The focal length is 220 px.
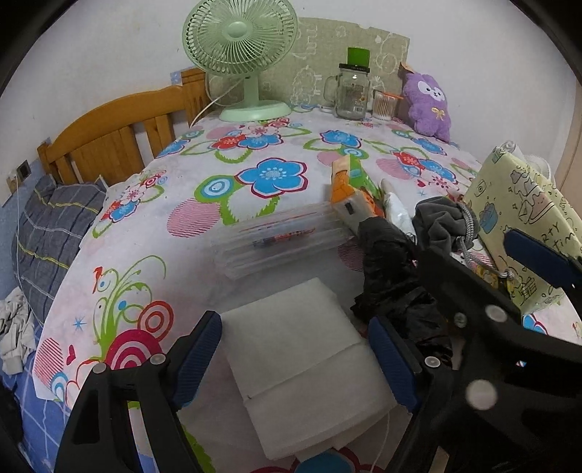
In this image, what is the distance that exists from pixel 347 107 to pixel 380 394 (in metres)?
0.525

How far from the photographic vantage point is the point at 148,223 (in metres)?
0.191

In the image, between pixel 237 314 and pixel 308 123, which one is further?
pixel 308 123

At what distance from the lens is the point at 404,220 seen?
163 mm

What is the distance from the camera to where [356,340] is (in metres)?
0.099

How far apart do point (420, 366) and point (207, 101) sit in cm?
69.5

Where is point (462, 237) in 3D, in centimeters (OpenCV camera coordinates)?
(13.1, -1.3, 13.7)

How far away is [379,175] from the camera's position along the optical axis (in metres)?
0.259

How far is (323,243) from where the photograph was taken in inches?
6.73

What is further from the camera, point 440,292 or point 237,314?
point 237,314

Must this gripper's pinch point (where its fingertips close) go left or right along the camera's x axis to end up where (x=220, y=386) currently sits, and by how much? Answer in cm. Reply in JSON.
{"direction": "left", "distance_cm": 4.0}

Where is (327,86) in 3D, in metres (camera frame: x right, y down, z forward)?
(0.095, -0.462, 0.484)

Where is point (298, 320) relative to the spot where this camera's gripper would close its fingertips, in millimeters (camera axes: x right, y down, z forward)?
(3, -1, -20)

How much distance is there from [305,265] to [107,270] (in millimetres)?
177

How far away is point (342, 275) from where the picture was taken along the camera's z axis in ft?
0.514

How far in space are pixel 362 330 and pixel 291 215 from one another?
9.6 centimetres

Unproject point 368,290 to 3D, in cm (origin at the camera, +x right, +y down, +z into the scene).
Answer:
(4.5, 2.2, 12.8)

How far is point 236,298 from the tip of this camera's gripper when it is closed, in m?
0.040

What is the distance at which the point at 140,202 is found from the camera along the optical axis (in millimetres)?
216

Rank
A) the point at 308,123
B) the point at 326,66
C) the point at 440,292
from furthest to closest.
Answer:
the point at 326,66, the point at 308,123, the point at 440,292

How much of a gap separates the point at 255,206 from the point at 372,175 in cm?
15.4

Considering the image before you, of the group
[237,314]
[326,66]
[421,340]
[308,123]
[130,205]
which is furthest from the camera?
[326,66]

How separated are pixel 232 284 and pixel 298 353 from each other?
73 mm

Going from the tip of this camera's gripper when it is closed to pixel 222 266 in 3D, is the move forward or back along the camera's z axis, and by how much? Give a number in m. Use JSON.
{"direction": "forward", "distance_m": 0.023}

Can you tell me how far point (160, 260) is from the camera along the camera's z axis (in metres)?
0.161

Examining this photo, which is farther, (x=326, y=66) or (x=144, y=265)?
(x=326, y=66)

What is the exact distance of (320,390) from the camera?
0.278 feet
